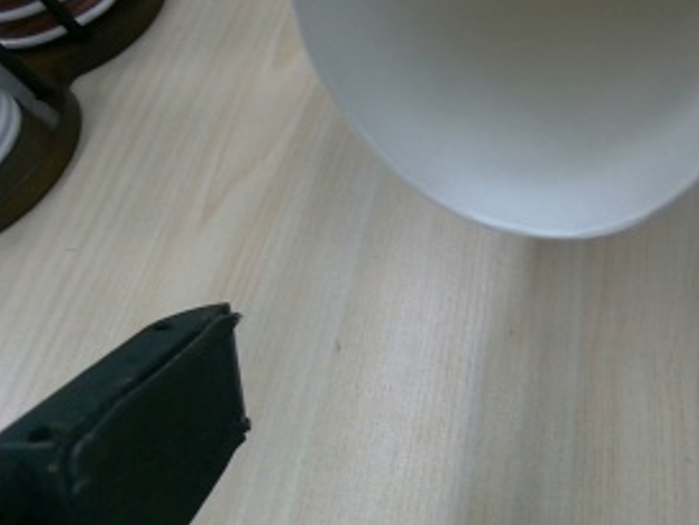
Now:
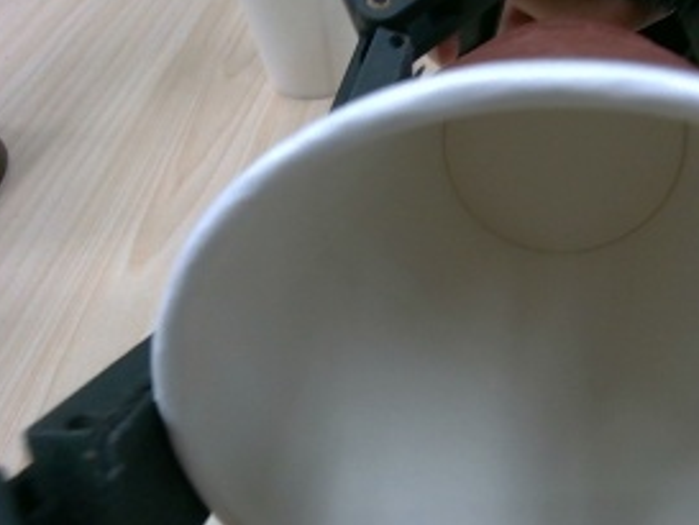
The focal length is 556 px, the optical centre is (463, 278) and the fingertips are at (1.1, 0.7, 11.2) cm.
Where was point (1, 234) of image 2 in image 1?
[169, 45]
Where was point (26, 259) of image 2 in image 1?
[191, 64]
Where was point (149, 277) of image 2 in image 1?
[291, 74]
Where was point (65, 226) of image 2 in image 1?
[218, 35]
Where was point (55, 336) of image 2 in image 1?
[218, 124]
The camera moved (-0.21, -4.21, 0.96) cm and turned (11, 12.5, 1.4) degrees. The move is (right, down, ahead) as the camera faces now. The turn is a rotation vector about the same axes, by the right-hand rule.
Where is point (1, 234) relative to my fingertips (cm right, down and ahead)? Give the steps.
Match in image 1: (169, 45)
Lens distortion: small
With the camera's turn undone = (169, 45) rotated by (-11, -12.5, -1.4) degrees = (12, 147)
Shift in y = 147 − 234 = -87 px
Pixels from centre = 147 − 278 = -131 px
Depth = (focal length × move down − pixels from centre × move ahead) ÷ shift = (556 × (-4.21) − (-131) × 0.96) ÷ (-87) = (-2340.76 − (-125.76)) ÷ (-87) = -2215 ÷ (-87) = 25.5 cm
Right of the camera ≈ -21.5 cm
Down from the camera ≈ -2.0 cm
Offset = (right, down, depth) − fingertips = (-21.5, -2.0, 25.5) − (1.1, 0.7, 11.2) = (-22.6, -2.7, 14.3) cm
Between the fingers? no
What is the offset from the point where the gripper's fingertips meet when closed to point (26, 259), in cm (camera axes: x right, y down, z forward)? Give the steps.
Match in image 1: (191, 64)
Lens distortion: small
With the camera's turn undone = (191, 64) rotated by (-11, -12.5, -1.4) degrees = (37, 167)
Shift in y = 167 − 259 = -92 px
Pixels from centre = 167 − 278 = -111 px
Depth = (focal length × move down − pixels from centre × move ahead) ÷ shift = (556 × (-4.21) − (-111) × 0.96) ÷ (-92) = (-2340.76 − (-106.56)) ÷ (-92) = -2234.2 ÷ (-92) = 24.3 cm
Right of the camera ≈ -19.3 cm
Down from the camera ≈ -0.8 cm
Offset = (right, down, depth) − fingertips = (-19.3, -0.8, 24.3) − (1.1, 0.7, 11.2) = (-20.4, -1.5, 13.1) cm
Between the fingers? no
